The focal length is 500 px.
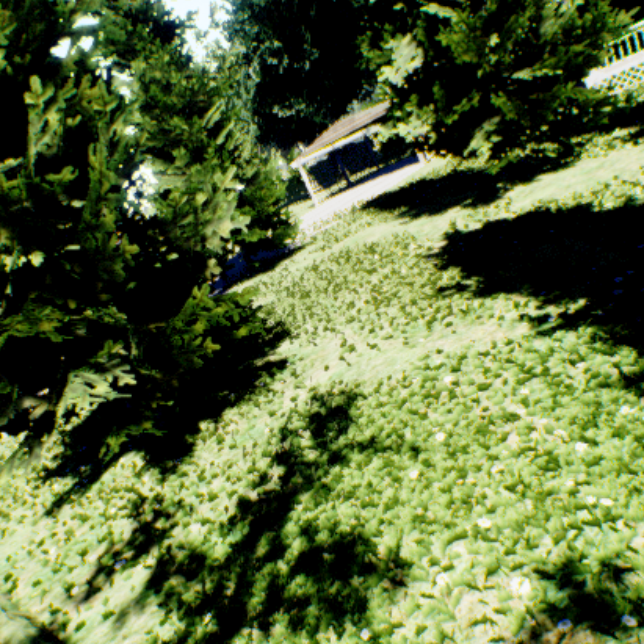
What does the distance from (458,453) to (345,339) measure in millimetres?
3977

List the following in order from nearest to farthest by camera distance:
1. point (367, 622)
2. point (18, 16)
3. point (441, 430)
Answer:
point (367, 622)
point (441, 430)
point (18, 16)

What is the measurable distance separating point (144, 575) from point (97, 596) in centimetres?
50

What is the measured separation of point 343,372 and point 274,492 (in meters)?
2.43

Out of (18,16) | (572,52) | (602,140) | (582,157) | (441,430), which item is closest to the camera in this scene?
(441,430)

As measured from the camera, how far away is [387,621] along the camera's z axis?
300cm

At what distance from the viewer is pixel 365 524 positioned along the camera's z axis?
3.74 m

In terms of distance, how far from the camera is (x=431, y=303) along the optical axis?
306 inches

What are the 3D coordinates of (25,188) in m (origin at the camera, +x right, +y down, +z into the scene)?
(-3.19, -1.42, 5.20)

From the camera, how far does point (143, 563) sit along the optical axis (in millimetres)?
4509

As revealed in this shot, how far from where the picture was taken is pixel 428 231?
42.0 feet

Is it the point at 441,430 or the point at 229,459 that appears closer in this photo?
the point at 441,430

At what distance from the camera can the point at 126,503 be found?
19.2 feet

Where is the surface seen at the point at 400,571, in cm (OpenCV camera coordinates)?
(51, 166, 334)

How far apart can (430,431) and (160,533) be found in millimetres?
2907

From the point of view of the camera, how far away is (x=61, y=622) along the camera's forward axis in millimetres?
4199

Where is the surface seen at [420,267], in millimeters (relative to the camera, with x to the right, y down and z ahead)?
(1843, -1022, 9753)

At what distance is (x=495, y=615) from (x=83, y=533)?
15.7 ft

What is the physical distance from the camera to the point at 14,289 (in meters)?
5.89

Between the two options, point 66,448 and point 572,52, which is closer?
point 66,448

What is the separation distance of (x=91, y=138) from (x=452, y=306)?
5.26 m

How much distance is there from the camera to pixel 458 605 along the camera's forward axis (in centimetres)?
294

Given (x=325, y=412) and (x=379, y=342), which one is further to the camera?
(x=379, y=342)
